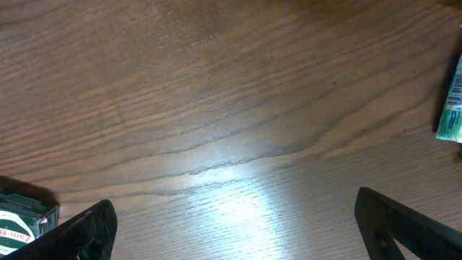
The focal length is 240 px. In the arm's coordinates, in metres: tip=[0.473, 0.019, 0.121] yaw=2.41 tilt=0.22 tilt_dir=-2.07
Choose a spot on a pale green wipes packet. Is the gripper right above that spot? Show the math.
Pale green wipes packet: at (450, 127)
Going straight down, the gripper lands at: (236, 136)
Offset right in the picture ≈ 0.181 m
Offset up in the picture ≈ 0.014 m
Picture right, in the arm's axes = (cos(yaw), sin(yaw)) = (cos(2.41), sin(2.41)) = (-0.744, 0.668)
Picture up, in the arm's axes = (-sin(yaw), cos(yaw)) = (-0.668, -0.744)
Move = offset right × picture right + offset up × picture up = 0.181 × (-0.744, 0.668) + 0.014 × (-0.668, -0.744) = (-0.144, 0.110) m
Target = tip + move = (0.473, 0.019) + (-0.144, 0.110) = (0.329, 0.129) m
Distance to move = √((-0.144)² + 0.110²) = 0.181 m
Lined up (within 0.02 m)? 0.181 ≥ 0.02, so no
